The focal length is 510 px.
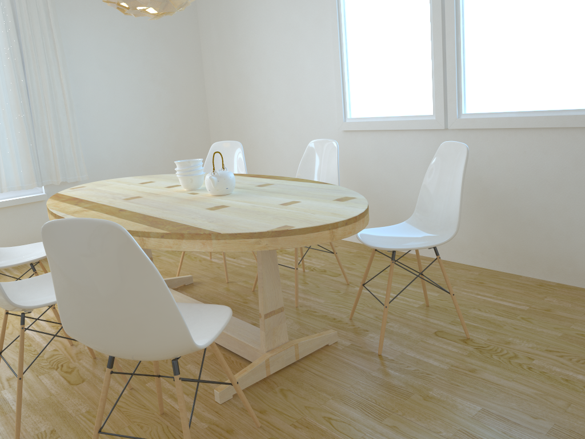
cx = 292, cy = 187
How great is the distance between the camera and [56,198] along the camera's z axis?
9.04ft

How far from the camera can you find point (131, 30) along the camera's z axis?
4698 millimetres

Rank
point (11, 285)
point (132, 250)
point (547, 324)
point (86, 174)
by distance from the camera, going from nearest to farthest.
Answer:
1. point (132, 250)
2. point (11, 285)
3. point (547, 324)
4. point (86, 174)

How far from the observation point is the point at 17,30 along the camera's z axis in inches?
159

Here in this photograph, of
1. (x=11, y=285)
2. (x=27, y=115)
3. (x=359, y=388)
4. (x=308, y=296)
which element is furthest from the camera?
(x=27, y=115)

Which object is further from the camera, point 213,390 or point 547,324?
point 547,324

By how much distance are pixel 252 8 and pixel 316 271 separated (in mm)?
2468

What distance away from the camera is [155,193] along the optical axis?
8.75 feet

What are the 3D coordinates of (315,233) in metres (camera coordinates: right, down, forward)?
(0.08, 0.16, 1.72)

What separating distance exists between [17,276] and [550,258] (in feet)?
12.2

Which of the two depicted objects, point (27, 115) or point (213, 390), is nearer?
point (213, 390)

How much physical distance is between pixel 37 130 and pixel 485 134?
3431 mm

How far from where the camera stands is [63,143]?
14.1 feet

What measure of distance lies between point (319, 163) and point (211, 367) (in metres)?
1.45

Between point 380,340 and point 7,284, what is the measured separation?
5.37 feet

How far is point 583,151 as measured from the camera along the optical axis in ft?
8.88

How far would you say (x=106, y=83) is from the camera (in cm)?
458

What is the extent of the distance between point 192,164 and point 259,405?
1.24 metres

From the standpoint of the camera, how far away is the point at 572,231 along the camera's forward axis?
2816mm

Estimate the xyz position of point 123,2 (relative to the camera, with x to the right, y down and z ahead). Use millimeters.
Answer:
(-764, -834, 2280)

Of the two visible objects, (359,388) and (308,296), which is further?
(308,296)

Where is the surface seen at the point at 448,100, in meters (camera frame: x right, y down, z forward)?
(0.98, -0.55, 3.19)

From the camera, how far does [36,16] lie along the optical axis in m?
4.09
